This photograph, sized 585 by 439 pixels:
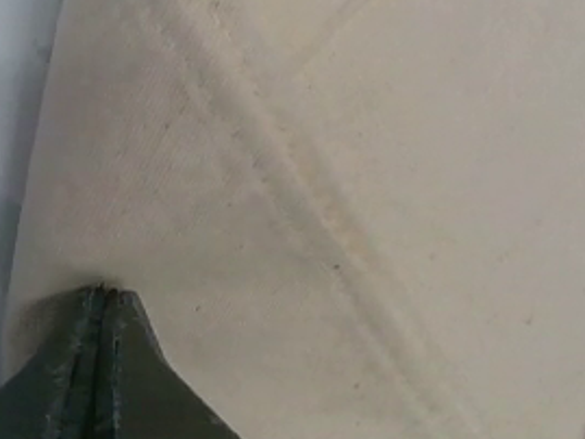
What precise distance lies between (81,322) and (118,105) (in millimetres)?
46

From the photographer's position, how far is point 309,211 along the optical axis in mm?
178

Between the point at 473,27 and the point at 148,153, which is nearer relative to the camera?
the point at 148,153

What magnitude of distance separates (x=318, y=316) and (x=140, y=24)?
0.072 meters

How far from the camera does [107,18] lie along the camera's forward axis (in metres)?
0.149

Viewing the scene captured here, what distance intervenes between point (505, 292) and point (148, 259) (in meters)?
0.103

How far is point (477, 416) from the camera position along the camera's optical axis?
0.217 metres

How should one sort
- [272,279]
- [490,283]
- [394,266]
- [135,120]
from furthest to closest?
[490,283], [394,266], [272,279], [135,120]

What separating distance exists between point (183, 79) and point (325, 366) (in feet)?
0.227

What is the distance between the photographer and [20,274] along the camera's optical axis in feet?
0.472

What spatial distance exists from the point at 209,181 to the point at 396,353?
0.064m

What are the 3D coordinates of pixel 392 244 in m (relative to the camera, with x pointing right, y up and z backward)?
(0.022, -0.005, -0.198)

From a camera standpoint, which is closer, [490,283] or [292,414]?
[292,414]

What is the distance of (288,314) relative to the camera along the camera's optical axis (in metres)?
0.178

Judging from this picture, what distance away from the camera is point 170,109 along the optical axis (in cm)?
15.6

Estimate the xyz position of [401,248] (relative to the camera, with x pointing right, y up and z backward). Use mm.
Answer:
(24, -6, -200)

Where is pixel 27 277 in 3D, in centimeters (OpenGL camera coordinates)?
(-4.6, -1.0, -14.4)

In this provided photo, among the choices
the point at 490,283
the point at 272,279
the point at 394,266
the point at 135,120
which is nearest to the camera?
the point at 135,120

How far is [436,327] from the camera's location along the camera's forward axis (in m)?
0.207

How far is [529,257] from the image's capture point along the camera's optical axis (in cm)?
22.9

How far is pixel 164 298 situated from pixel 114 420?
0.074 metres

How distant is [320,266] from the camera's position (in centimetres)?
18.1

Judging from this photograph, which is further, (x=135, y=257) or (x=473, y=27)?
(x=473, y=27)
